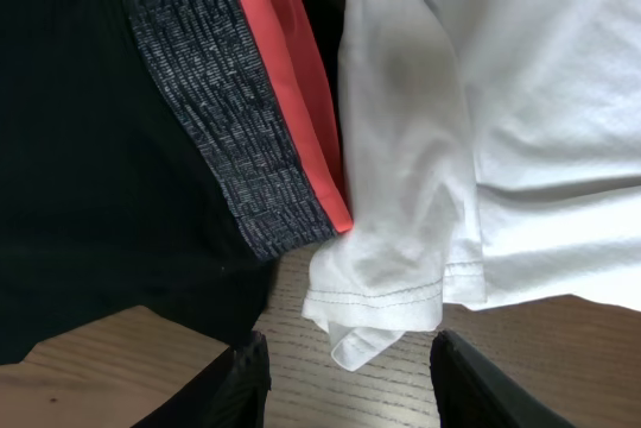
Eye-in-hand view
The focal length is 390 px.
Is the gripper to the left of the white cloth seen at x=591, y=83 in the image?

yes

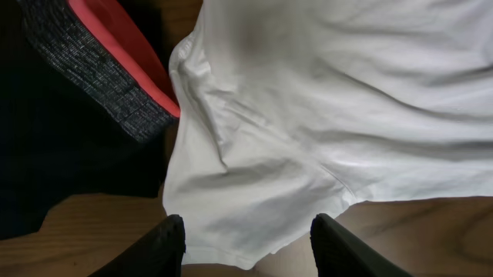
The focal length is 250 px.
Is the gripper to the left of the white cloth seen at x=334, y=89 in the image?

yes

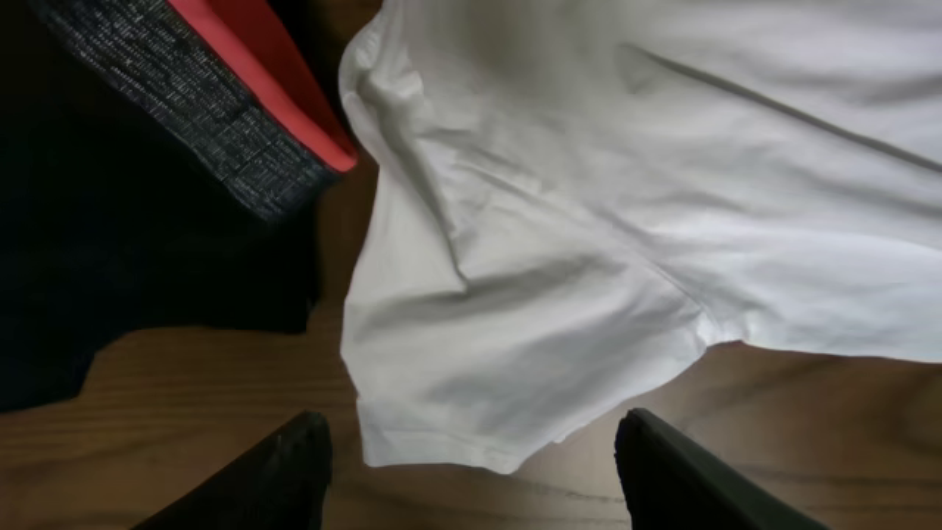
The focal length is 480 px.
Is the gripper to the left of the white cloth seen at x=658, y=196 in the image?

yes

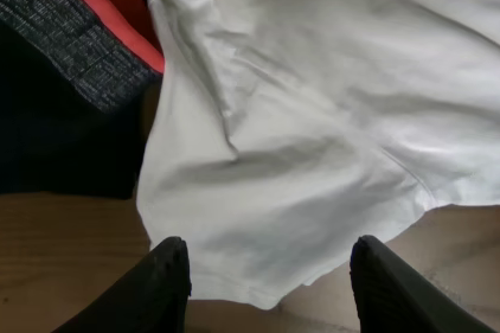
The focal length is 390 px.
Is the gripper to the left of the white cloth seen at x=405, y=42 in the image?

yes

